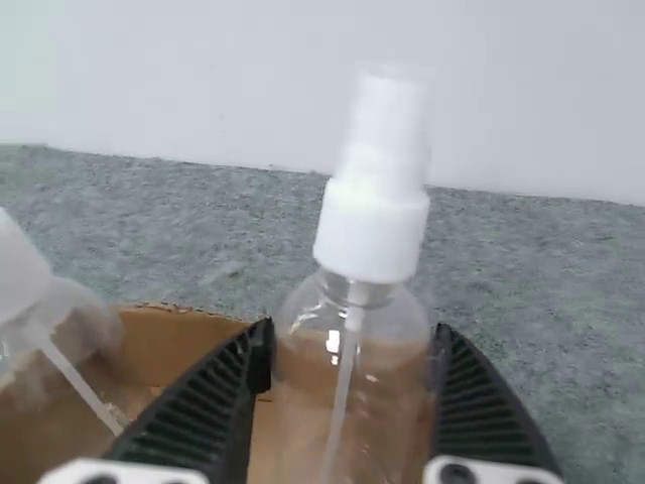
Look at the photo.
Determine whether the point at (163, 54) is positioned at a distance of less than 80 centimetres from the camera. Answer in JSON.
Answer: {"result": true}
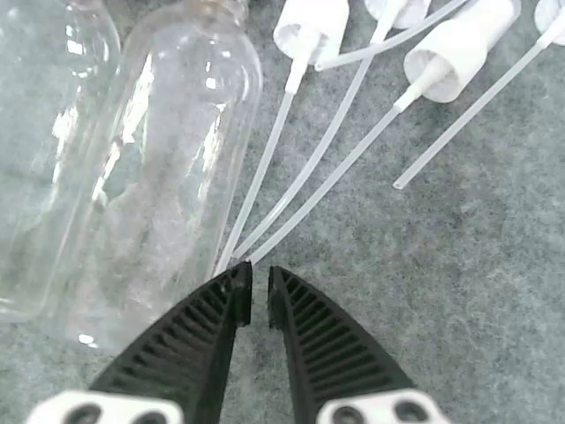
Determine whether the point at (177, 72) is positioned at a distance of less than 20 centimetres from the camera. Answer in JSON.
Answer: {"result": true}
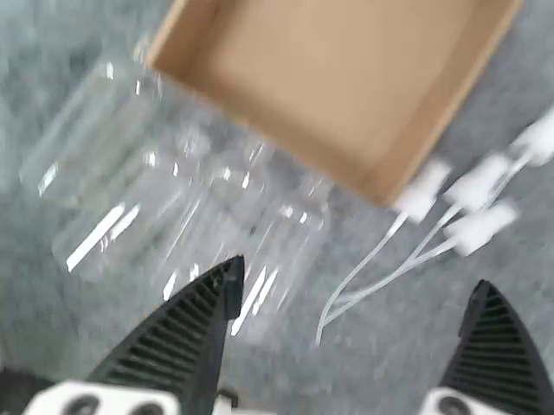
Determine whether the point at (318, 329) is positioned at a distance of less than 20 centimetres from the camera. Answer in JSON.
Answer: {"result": false}
